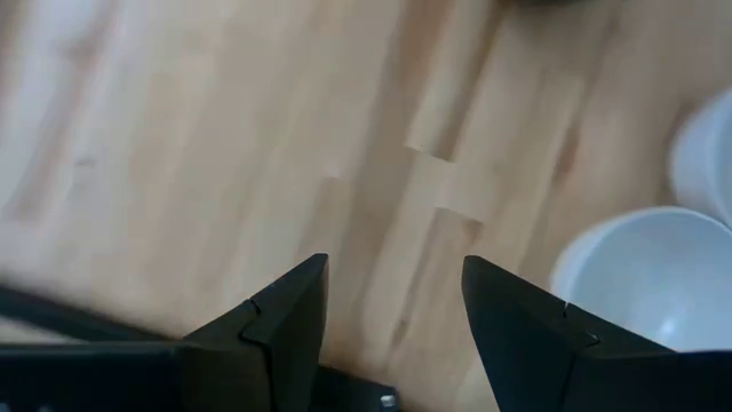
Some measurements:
Q: distance between the spot at pixel (487, 394) and the spot at pixel (71, 111)?
Options: 443 mm | 313 mm
443 mm

what is distance of the spot at pixel (423, 302) to the camera
Options: 162 mm | 333 mm | 79 mm
333 mm

For this image, determine the depth of the spot at pixel (71, 111).
Options: 180 mm | 310 mm | 105 mm | 61 mm
310 mm

